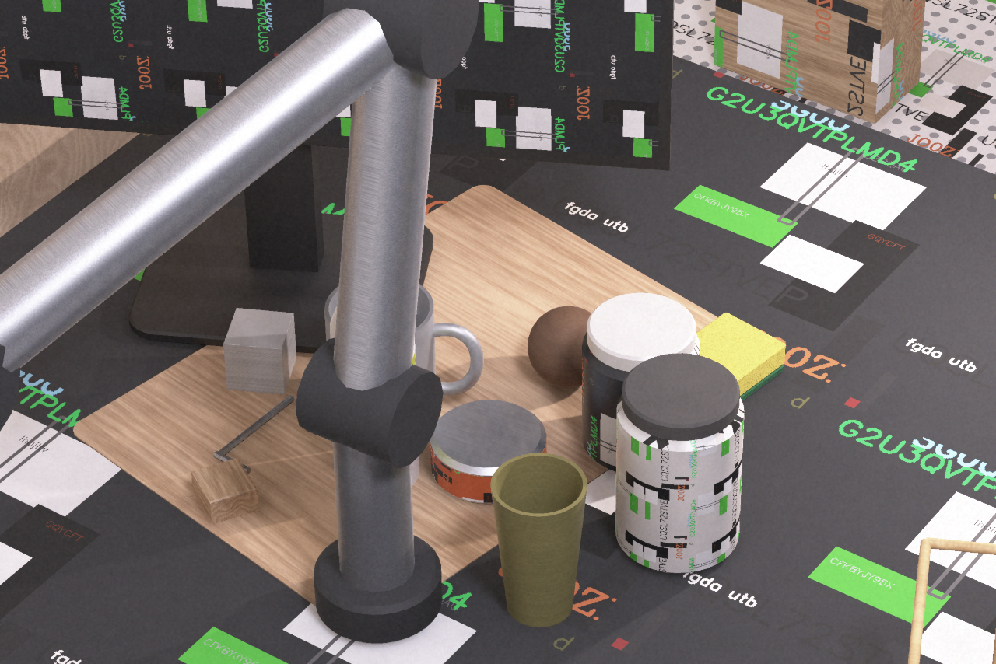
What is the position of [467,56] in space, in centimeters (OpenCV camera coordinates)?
(-2.3, -20.4, 253.5)

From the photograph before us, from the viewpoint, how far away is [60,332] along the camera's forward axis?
2098 millimetres

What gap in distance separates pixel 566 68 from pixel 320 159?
0.365 meters

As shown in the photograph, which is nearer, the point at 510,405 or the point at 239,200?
the point at 510,405

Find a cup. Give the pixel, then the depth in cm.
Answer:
(539, 534), 232.5 cm

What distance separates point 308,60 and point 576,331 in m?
0.498

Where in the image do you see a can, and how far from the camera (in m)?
(481, 445), 2.488 m

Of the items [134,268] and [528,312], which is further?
[528,312]

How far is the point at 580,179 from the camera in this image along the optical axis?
280.5 centimetres

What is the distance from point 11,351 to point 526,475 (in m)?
0.437

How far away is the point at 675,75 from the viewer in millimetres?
2922

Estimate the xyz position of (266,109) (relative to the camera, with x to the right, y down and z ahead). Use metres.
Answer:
(-0.143, -0.137, 2.111)

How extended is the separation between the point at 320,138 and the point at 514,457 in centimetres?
36.6

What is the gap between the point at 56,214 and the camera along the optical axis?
277.7cm

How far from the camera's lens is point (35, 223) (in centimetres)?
276.8

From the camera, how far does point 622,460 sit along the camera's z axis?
7.855ft

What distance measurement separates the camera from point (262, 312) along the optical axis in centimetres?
259.9

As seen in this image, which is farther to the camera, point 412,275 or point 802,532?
point 802,532

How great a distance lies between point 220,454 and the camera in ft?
8.304
